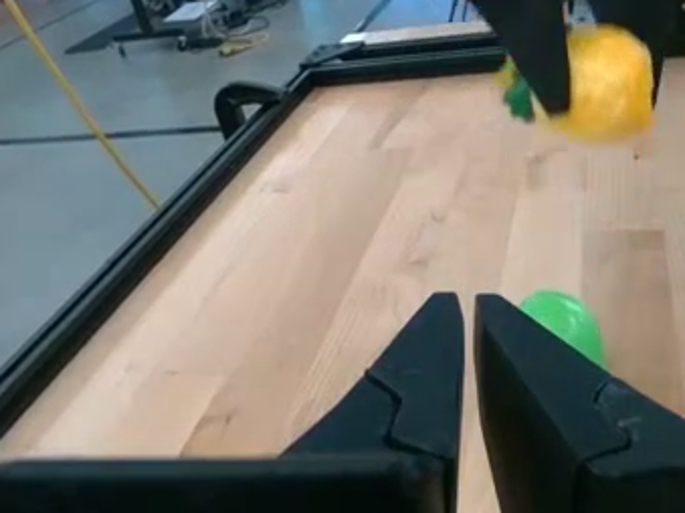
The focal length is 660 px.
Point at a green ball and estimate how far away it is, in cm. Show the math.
Location: (552, 308)
Edges: (534, 293), (602, 344)
Span in pixels = √((602 - 534)² + (344 - 293)²) = 85 px
Physical span ≈ 3.7 cm
Depth = focal length × physical span / span in pixels = 660 × 3.7 / 85 = 28.7 cm
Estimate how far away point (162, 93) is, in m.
3.514
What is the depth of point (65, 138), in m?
3.260
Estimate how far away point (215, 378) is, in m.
0.363
